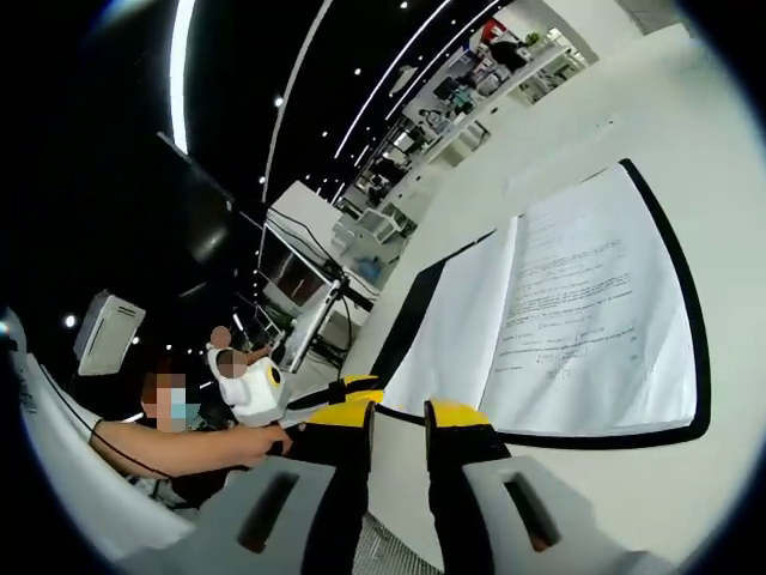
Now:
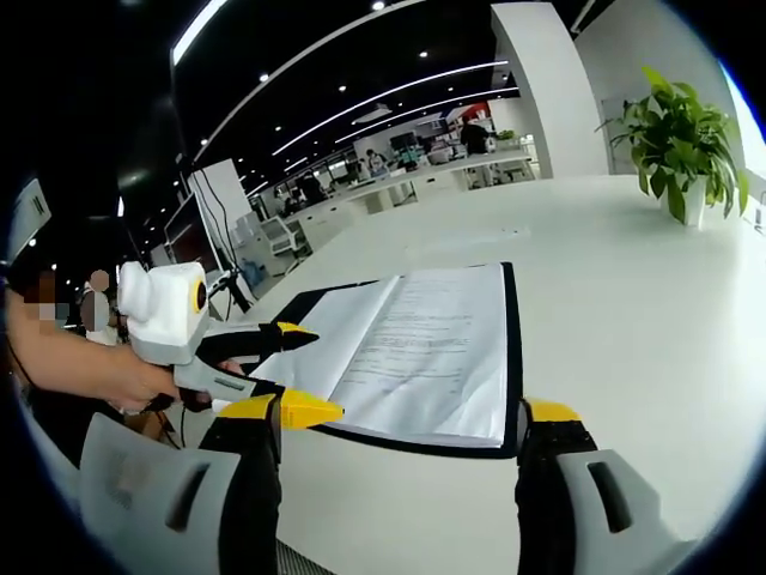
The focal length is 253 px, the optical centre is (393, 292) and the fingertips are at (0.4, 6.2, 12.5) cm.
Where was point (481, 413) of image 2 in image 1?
[671, 383]
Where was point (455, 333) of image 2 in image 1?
[611, 269]
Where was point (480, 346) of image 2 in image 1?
[646, 280]
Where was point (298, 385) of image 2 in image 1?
[442, 388]
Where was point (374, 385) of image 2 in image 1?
[534, 368]
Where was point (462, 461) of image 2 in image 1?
[655, 451]
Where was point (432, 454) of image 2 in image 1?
[621, 448]
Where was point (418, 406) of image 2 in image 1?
[595, 387]
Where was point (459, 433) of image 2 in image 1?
[650, 416]
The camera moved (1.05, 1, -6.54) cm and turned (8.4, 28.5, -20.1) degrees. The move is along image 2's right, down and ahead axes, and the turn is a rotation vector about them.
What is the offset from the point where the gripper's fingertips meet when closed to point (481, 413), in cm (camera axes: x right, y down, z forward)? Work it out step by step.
Same point in image 1: (671, 383)
Lens distortion: too large to triangulate
Depth ≈ 18.0 cm
Right of the camera ≈ 7.1 cm
Down from the camera ≈ 9.8 cm
From the fingertips = (right, down, depth) - fingertips = (7.1, 9.8, 18.0) - (0.4, 6.2, 12.5) = (6.7, 3.6, 5.5) cm
Between the fingers? no
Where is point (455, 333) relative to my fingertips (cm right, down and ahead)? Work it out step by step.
Same point in image 1: (611, 269)
Lens distortion: too large to triangulate
Depth ≈ 28.8 cm
Right of the camera ≈ 7.3 cm
Down from the camera ≈ 4.8 cm
From the fingertips = (right, down, depth) - fingertips = (7.3, 4.8, 28.8) - (0.4, 6.2, 12.5) = (6.9, -1.4, 16.3) cm
Between the fingers? no
